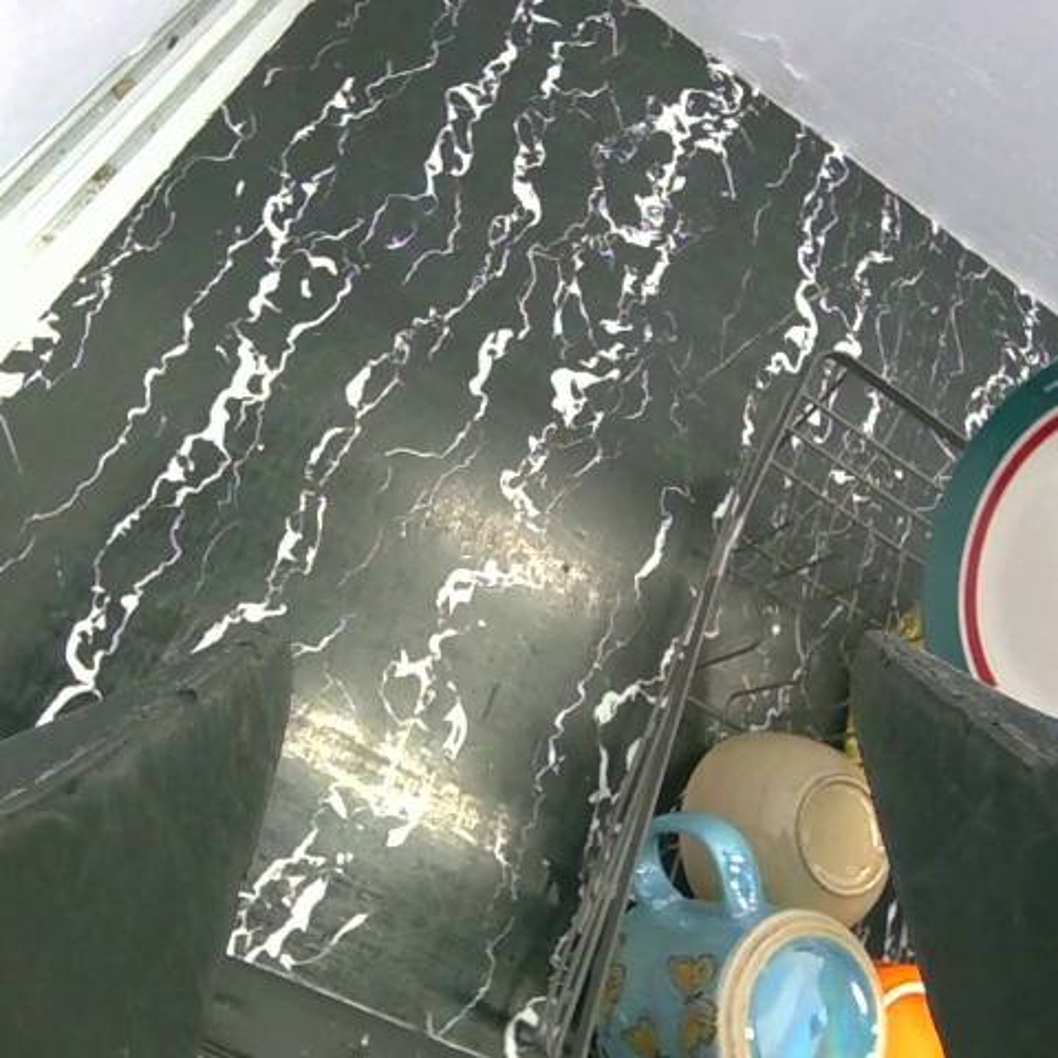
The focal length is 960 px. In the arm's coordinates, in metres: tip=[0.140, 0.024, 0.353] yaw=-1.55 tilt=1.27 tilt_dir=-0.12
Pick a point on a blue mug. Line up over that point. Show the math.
Blue mug: at (739, 975)
Going straight down, the gripper lands at: (263, 814)
Gap right in the picture ≈ 0.167 m
Gap up in the picture ≈ -0.063 m
Picture right, in the arm's axes = (cos(yaw), sin(yaw)) = (cos(-1.55), sin(-1.55)) = (0.021, -1.000)
Picture up, in the arm's axes = (-sin(yaw), cos(yaw)) = (1.000, 0.021)
Move = gap right · picture right + gap up · picture up = 0.167 · (0.021, -1.000) + (-0.063) · (1.000, 0.021) = (-0.059, -0.168) m
New position = tip + move = (0.140, 0.024) + (-0.059, -0.168) = (0.081, -0.144) m
Length of the move = √((-0.059)² + (-0.168)²) = 0.178 m
Lined up before moving (within 0.02 m)? 0.178 ≥ 0.02, so no
